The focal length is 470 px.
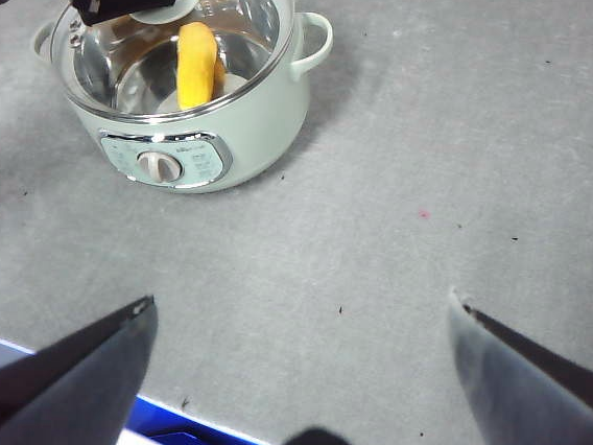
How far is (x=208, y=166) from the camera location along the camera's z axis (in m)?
0.43

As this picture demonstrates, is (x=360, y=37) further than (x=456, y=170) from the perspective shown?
Yes

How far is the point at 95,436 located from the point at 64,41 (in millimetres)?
453

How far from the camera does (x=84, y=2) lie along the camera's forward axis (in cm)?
40.1

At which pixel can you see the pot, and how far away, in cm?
[271, 115], 44.4 cm

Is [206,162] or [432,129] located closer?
[206,162]

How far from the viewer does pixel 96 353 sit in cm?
9.8

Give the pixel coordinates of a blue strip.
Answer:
(209, 432)

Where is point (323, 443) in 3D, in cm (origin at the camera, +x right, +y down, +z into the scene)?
(2.2, 18.2, 39.1)

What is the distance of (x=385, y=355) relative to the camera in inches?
16.49

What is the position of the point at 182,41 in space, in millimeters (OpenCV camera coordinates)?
(-121, -193, 505)

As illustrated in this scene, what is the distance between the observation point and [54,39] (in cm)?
45.5

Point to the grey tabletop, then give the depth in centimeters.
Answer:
(469, 157), 50.5 centimeters

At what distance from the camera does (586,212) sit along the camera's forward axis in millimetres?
462

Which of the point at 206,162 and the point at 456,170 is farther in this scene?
the point at 456,170

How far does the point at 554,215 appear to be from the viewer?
1.522ft

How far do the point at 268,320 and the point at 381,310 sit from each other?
0.11m

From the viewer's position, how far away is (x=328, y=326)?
436 mm

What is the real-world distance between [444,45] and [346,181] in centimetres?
23.3

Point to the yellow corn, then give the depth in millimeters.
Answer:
(198,65), 500 millimeters
